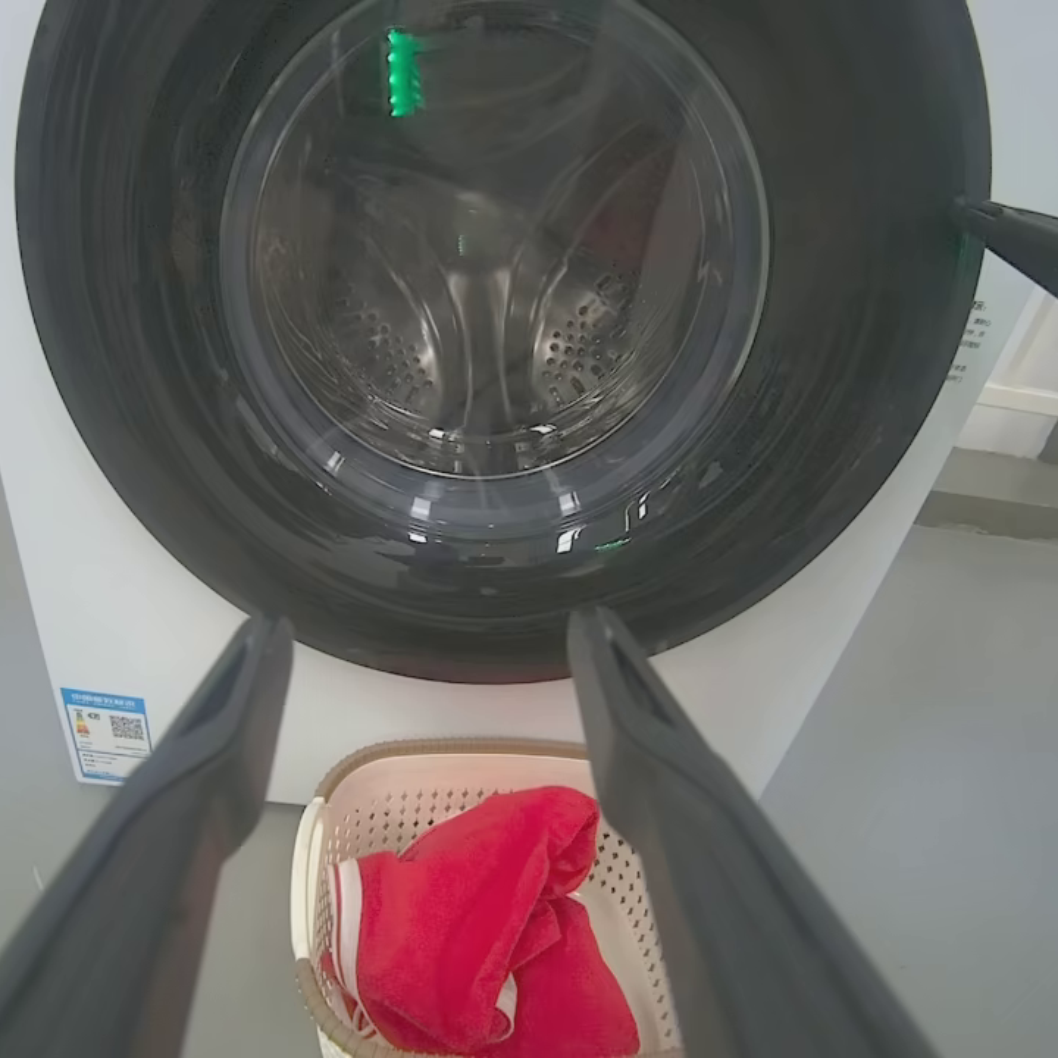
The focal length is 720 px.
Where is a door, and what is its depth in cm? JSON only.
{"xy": [431, 631], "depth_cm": 48.5}
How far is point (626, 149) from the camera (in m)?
0.367
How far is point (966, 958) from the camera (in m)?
0.624
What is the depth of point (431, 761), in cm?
57.7
